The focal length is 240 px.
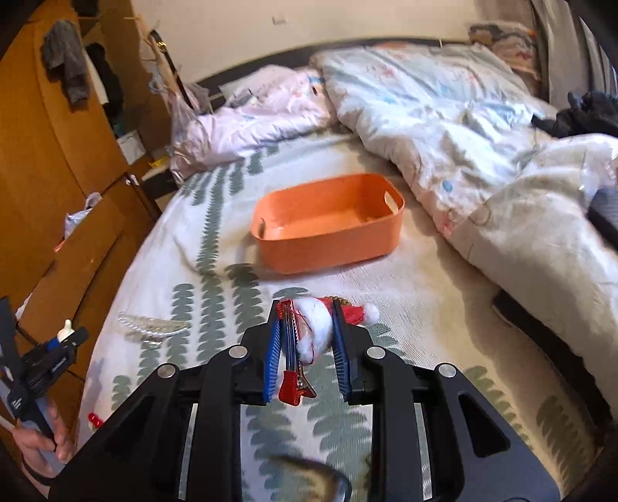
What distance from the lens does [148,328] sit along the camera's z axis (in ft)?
0.92

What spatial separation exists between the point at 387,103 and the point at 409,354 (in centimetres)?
78.6

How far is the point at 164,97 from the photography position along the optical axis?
3.939 ft

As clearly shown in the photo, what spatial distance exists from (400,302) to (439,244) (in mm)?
107

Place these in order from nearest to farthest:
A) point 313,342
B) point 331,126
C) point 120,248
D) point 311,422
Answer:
point 313,342
point 311,422
point 331,126
point 120,248

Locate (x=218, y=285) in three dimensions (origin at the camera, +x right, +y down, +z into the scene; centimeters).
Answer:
(-14.0, 6.1, 36.3)

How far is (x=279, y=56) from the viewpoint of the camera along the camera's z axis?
3.775ft

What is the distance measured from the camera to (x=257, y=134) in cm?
76.6

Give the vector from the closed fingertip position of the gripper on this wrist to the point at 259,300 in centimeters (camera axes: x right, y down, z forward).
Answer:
(-6.2, 3.3, 18.0)

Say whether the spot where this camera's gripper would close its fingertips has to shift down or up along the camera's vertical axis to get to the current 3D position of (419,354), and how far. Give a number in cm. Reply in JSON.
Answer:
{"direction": "down", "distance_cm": 6.8}

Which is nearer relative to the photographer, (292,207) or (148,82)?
(292,207)

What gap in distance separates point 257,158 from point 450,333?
0.73 metres

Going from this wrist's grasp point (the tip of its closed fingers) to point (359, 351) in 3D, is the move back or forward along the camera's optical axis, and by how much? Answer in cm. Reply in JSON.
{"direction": "back", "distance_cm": 5.2}

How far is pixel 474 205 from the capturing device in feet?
0.83

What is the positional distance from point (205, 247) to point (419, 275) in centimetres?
39.7

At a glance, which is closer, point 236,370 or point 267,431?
point 236,370

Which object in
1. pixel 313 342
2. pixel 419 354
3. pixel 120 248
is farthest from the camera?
pixel 120 248

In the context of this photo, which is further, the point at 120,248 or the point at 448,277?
the point at 120,248

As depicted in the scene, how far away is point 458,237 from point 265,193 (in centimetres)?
42.6

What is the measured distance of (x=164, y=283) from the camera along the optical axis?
397 millimetres

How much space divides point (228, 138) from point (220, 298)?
637mm

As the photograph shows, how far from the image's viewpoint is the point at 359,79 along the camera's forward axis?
0.76 meters

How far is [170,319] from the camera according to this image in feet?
1.09

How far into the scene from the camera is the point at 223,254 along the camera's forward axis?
1.380 ft

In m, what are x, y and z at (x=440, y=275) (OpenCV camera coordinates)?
(0.167, 0.035, 0.260)

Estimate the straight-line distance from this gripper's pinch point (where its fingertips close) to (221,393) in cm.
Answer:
7.9

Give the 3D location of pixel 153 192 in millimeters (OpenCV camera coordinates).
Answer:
(-1057, -386, 1402)
